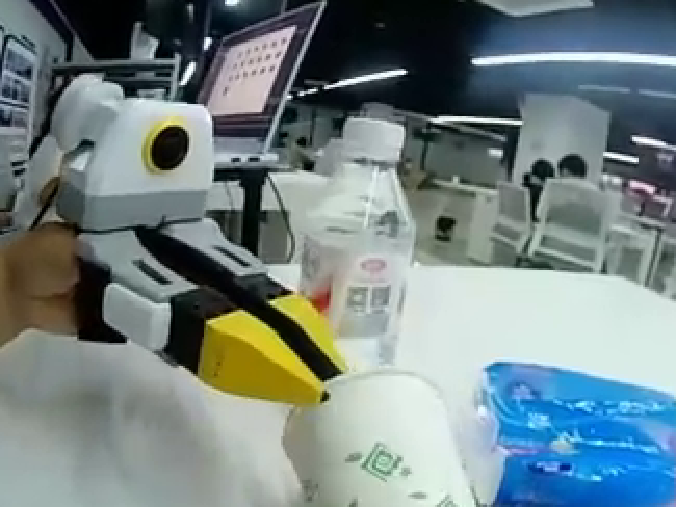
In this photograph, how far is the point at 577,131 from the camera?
4439mm

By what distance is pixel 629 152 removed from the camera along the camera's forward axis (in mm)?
4257

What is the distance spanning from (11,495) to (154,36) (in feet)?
4.358

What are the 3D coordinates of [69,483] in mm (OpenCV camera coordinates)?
(-141, 108, 174)

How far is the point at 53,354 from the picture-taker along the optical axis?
0.296m

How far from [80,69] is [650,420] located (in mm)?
5032

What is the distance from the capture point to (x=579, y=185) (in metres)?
2.396

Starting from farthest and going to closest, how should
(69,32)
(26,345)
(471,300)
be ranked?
(69,32) → (471,300) → (26,345)

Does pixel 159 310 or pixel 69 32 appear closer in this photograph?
pixel 159 310

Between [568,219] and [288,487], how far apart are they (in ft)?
8.871

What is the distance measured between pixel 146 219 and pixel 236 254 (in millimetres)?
51

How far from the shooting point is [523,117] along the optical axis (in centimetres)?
470.6

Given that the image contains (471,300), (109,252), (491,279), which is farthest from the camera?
(491,279)

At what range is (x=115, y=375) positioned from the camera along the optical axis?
281 mm

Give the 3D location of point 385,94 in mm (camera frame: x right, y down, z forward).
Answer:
(563, -2018, 5303)

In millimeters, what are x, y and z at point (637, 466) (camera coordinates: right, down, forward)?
(140, 92, 154)

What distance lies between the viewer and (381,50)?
16.277 ft

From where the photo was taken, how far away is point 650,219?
2.787m

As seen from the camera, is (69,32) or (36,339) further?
(69,32)

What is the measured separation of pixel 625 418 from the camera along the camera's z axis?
0.190 metres

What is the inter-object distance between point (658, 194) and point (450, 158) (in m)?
2.784

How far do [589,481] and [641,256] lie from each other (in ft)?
11.487
